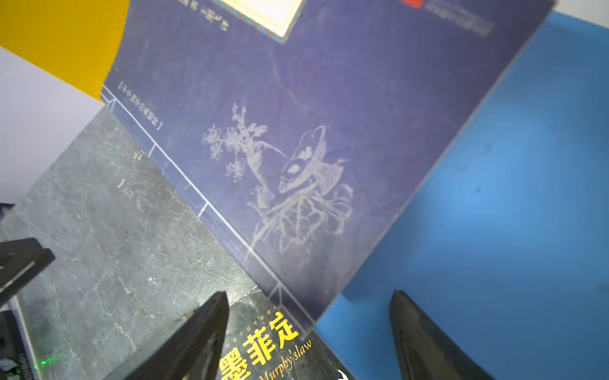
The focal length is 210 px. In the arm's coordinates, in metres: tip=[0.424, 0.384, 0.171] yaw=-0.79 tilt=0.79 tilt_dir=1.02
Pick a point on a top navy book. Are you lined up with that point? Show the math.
Top navy book: at (295, 110)
Where the gripper would land if lowered vertically: (305, 305)
Offset right in the image ~ 0.002 m
Offset up in the image ~ 0.074 m
Image right, in the arm's axes = (cos(yaw), sin(yaw)) = (cos(-0.79), sin(-0.79)) = (0.704, -0.710)
Image up, in the arm's axes = (-sin(yaw), cos(yaw)) = (0.710, 0.704)
Move = offset right * image right + offset up * image up = 0.002 * (0.704, -0.710) + 0.074 * (0.710, 0.704) = (0.054, 0.051) m
New position = tip + move = (0.424, 0.384) + (0.054, 0.051) = (0.478, 0.435) m
Length of the move = sqrt(0.054**2 + 0.051**2) = 0.074 m
Lined up (within 0.02 m)? 0.074 >= 0.02, so no
